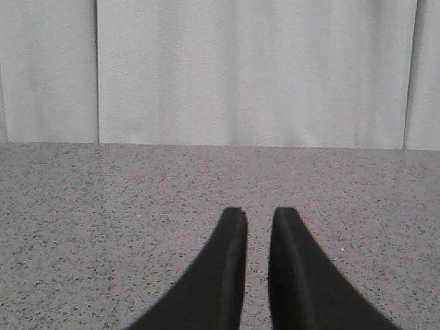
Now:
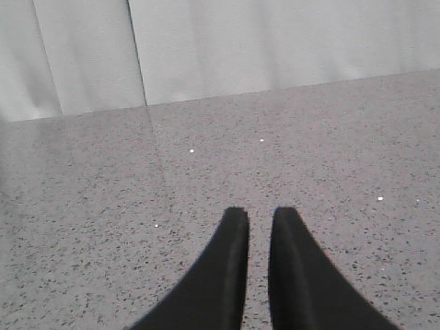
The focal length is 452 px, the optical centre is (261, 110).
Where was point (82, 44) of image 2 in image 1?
[41, 73]
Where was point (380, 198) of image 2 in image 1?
hidden
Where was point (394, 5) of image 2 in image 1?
[357, 84]
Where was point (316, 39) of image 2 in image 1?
[279, 103]
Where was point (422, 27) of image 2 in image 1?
[379, 109]
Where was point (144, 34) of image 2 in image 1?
[108, 73]
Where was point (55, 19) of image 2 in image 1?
[17, 44]
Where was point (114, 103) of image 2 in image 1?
[65, 136]
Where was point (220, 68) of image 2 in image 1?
[181, 118]
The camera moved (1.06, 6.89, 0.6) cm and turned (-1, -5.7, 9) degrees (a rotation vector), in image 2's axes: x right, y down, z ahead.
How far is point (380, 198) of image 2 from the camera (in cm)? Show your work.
Match in image 1: hidden, so can't triangulate
Depth by eye ≈ 33.3 cm
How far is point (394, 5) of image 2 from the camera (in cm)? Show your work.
Match in image 1: (357, 84)
Lens distortion: small
Without the rotation = (357, 84) rotated by (1, 5.7, -9) degrees = (399, 57)
Disparity in y = 57 - 5 = 52 px
Pixels from centre = 57 - 110 = -53 px
Depth = (focal length · move down - pixels from centre · move ahead) / disparity = (452 · 6.89 - (-53) · 0.6) / 52 = (3114.28 - (-31.8)) / 52 = 3146.08 / 52 = 60.5 cm
